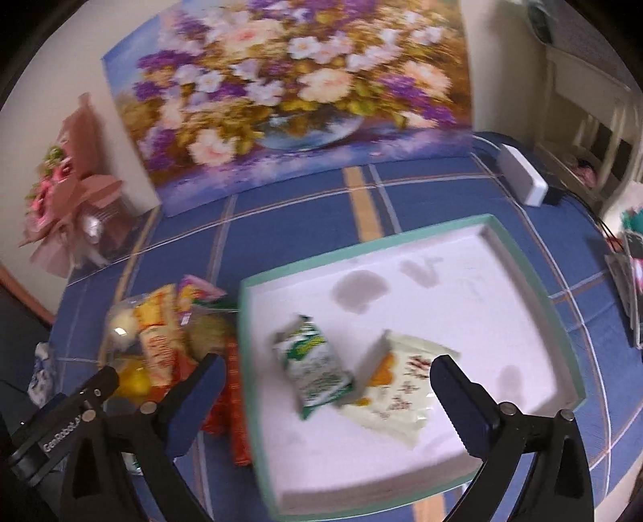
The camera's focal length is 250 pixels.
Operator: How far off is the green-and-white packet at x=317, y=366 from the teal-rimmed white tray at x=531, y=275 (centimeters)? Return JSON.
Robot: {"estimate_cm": 23.2}
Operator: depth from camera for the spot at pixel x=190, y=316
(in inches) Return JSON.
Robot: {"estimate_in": 9.4}
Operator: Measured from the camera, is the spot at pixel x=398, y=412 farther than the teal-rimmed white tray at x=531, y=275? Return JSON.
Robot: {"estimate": false}
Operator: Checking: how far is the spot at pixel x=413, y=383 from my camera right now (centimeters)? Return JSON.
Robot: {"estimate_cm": 17.1}
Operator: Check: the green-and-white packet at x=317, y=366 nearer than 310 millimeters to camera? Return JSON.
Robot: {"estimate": true}
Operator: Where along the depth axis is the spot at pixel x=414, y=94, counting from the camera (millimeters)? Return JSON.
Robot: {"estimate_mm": 279}
